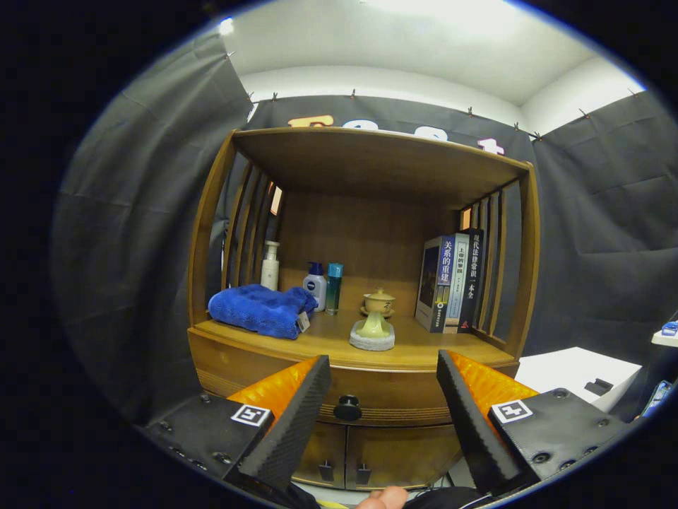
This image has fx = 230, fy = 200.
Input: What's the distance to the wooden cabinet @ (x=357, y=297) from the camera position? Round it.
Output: 68 cm
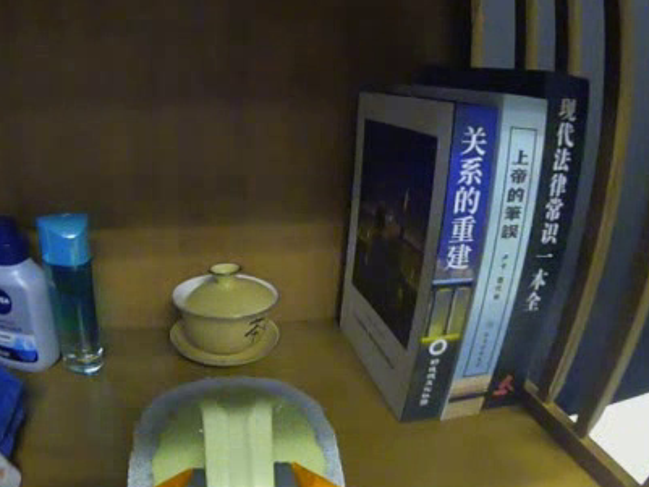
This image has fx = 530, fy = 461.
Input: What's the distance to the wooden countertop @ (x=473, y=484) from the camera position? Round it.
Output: 30 cm
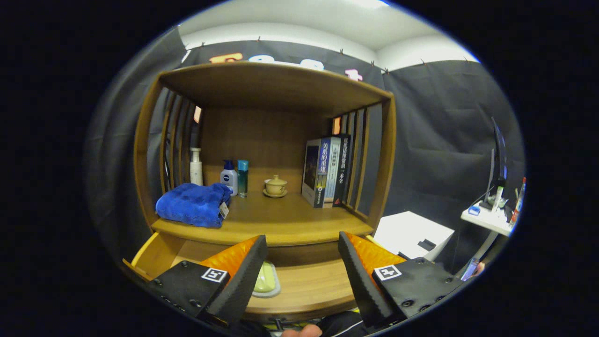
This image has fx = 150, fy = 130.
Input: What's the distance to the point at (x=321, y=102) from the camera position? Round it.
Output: 44 cm
